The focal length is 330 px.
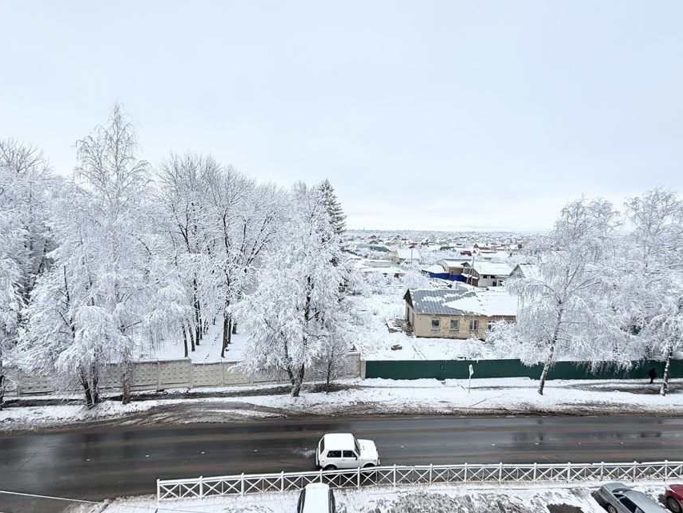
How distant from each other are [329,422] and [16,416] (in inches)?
655

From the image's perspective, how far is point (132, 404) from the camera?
19368 mm

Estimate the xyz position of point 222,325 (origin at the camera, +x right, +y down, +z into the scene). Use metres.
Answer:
(-12.63, 7.39, 35.50)

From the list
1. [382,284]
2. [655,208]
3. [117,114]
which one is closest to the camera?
[117,114]

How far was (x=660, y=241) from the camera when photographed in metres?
24.2

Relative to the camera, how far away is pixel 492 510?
11729 millimetres

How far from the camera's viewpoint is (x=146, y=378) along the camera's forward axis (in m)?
21.4

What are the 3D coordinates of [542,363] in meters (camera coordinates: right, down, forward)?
(14.78, 7.86, 23.82)

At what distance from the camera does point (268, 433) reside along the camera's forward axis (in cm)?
1678

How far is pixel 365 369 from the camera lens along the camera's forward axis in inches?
917

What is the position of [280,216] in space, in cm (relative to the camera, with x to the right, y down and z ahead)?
(-524, -349, 2886)

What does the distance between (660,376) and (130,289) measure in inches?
1475

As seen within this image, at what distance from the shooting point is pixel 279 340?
1898 cm

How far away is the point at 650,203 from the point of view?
970 inches

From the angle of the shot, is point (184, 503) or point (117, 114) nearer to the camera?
point (184, 503)

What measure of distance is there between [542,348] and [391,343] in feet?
45.6

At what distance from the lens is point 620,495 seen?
37.8ft

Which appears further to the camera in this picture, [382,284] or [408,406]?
[382,284]

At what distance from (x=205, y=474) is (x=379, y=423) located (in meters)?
8.76

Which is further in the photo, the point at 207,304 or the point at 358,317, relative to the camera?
the point at 358,317

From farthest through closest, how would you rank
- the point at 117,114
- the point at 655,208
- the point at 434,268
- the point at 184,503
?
the point at 434,268 → the point at 655,208 → the point at 117,114 → the point at 184,503

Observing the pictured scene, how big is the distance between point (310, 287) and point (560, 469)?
1465 cm

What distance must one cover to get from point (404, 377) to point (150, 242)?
64.4 feet
